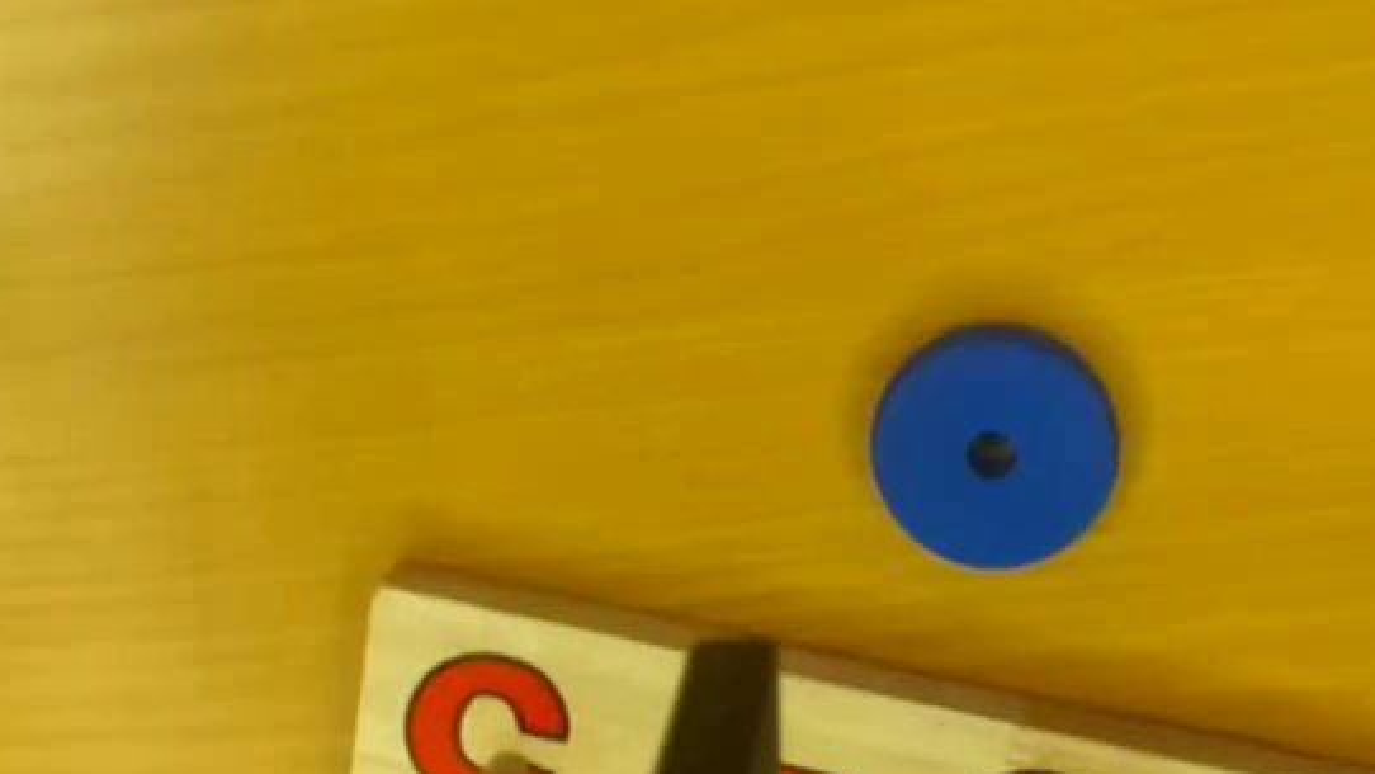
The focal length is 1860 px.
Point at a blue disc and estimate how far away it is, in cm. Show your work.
Position in the image: (995, 412)
Edges: (871, 449), (1117, 449)
Size in the image = 1117 - 871 = 246 px
Real size ≈ 3.8 cm
Depth = focal length * real size / size in the image = 1860 * 3.8 / 246 = 28.7 cm
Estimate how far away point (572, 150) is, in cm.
28.5
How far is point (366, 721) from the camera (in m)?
0.303
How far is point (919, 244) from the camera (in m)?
0.285
